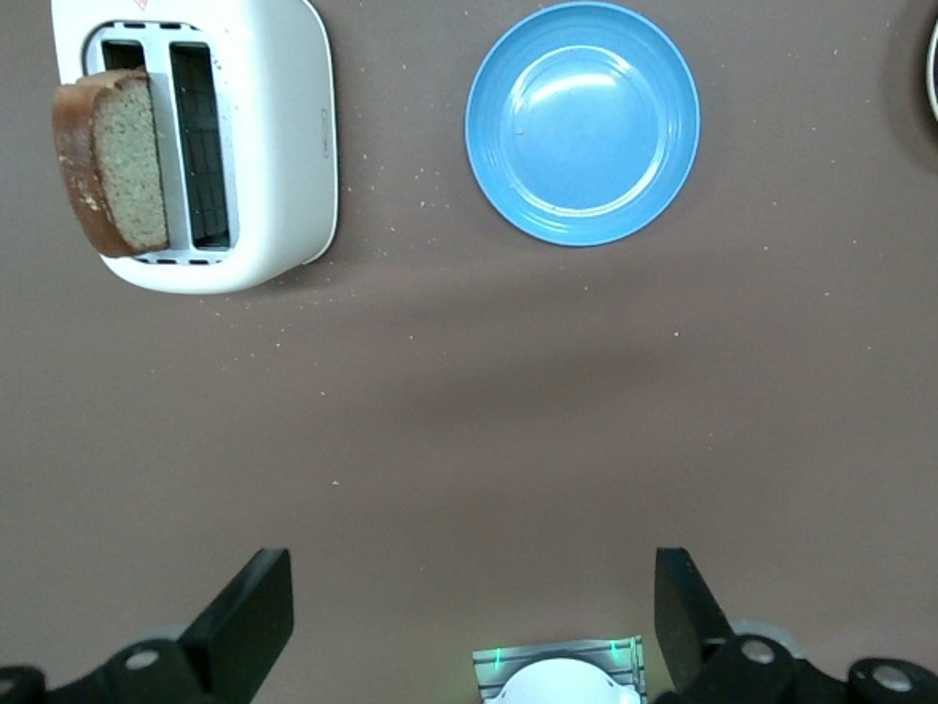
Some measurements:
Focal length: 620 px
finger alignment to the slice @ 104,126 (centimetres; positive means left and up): 21.8, 15.9
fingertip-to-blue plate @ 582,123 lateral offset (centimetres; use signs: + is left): -6.8
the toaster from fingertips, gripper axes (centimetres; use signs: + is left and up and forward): 16.4, 21.6, 23.2
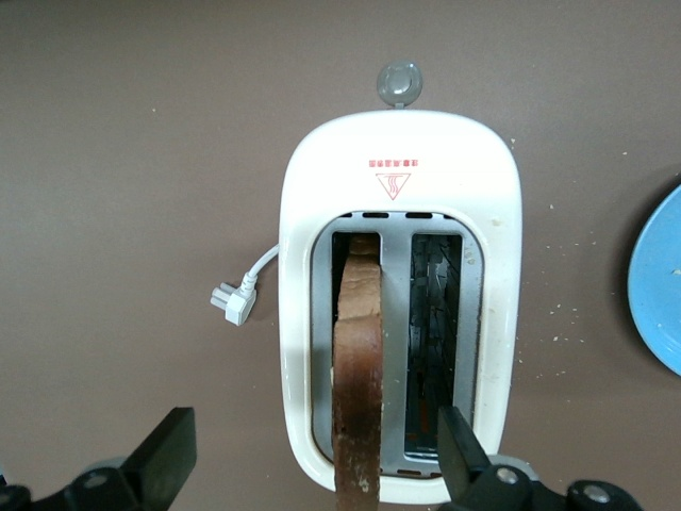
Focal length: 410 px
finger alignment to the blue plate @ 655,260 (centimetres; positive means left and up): -26.4, 4.7
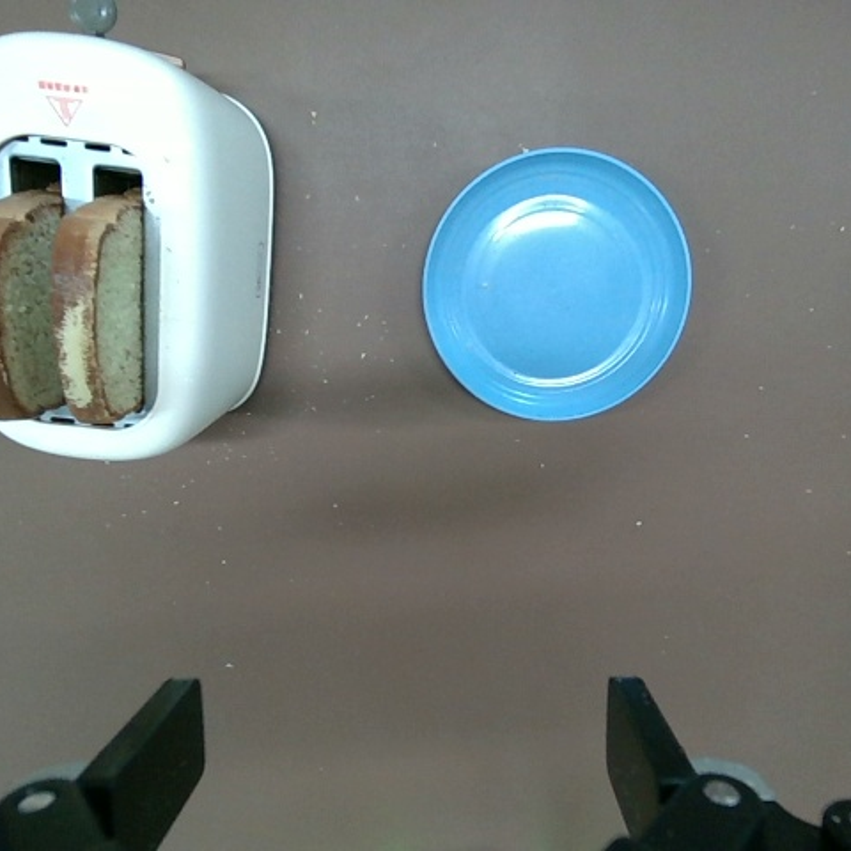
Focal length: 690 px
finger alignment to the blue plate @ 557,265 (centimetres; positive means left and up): -9.0, 15.8
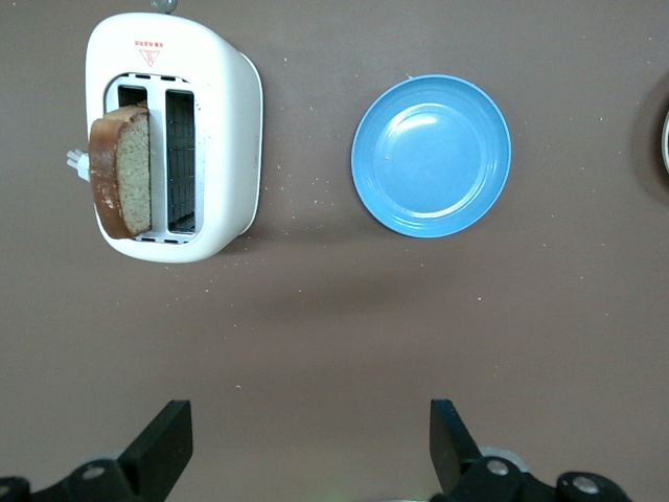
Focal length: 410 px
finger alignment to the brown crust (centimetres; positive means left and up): 16.4, 14.4
